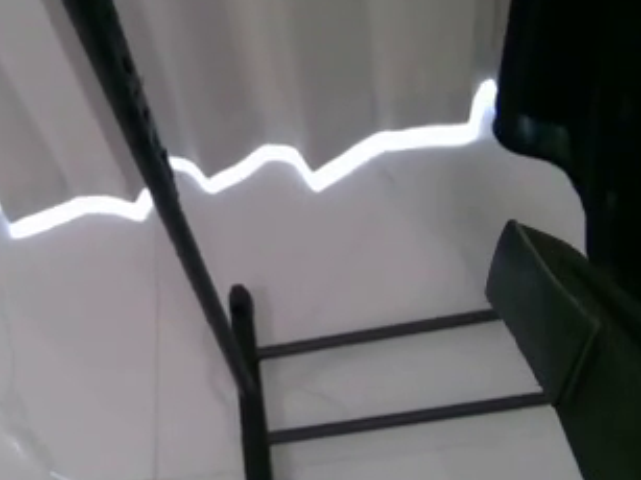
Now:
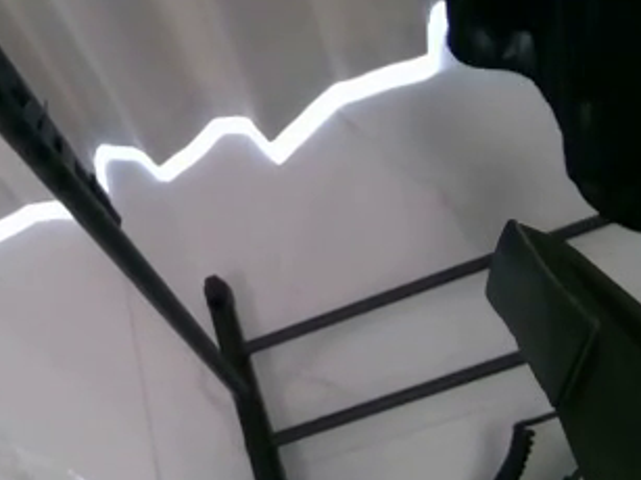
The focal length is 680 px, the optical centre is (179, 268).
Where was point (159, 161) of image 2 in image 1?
[208, 174]
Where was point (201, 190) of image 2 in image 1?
[239, 210]
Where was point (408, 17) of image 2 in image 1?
[456, 85]
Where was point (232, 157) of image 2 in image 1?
[275, 182]
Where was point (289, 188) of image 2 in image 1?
[321, 220]
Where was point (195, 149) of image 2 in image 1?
[243, 168]
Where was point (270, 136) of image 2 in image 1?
[313, 168]
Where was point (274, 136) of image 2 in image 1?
[317, 168]
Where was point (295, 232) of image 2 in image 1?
[319, 260]
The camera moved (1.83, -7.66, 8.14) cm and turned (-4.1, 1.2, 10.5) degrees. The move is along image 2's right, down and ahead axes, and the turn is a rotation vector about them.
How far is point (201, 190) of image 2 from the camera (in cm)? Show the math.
In image 1: (239, 210)
Lens distortion: small
Corrected for the turn = (239, 210) rotated by (4.1, -1.2, -10.5) degrees = (209, 152)
Disparity in y = 152 - 190 = -38 px
Pixels from centre = 152 - 268 = -116 px
Depth = (focal length * move down - pixels from centre * move ahead) / disparity = (680 * (-7.66) - (-116) * 8.14) / (-38) = (-5208.8 - (-944.24)) / (-38) = -4264.56 / (-38) = 112.2 cm
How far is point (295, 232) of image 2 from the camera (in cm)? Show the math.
In image 1: (319, 260)
Lens distortion: small
Corrected for the turn = (319, 260) rotated by (4.1, -1.2, -10.5) degrees = (297, 187)
Disparity in y = 187 - 232 = -45 px
Pixels from centre = 187 - 268 = -81 px
Depth = (focal length * move down - pixels from centre * move ahead) / disparity = (680 * (-7.66) - (-81) * 8.14) / (-45) = (-5208.8 - (-659.34)) / (-45) = -4549.46 / (-45) = 101.1 cm
